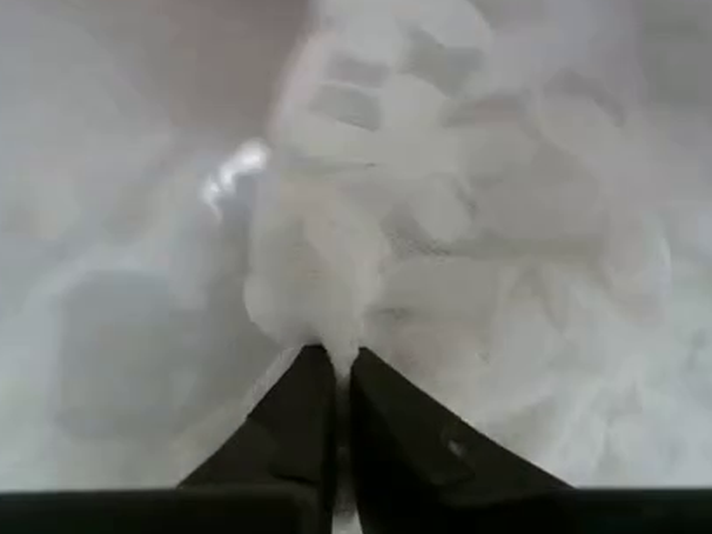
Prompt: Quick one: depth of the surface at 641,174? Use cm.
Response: 13.6 cm

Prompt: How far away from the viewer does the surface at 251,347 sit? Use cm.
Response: 12.6 cm

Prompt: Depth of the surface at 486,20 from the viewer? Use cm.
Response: 12.7 cm

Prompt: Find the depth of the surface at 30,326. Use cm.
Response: 11.9 cm

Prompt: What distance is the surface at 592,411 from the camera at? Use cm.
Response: 13.3 cm

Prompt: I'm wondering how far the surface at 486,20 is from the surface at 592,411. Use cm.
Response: 9.0 cm

